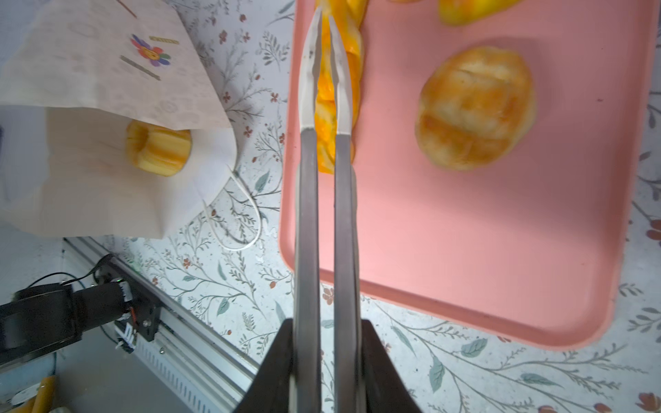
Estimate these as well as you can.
Ignoring left and right, is the ribbed golden pastry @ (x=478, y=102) up or down from the pink tray @ (x=492, y=248) in the picture?
up

Would you say the claw sits to the right of the ribbed golden pastry?
Nope.

which direction should the gripper slide sideways so it gets farther from the pink tray @ (x=492, y=248)?
left

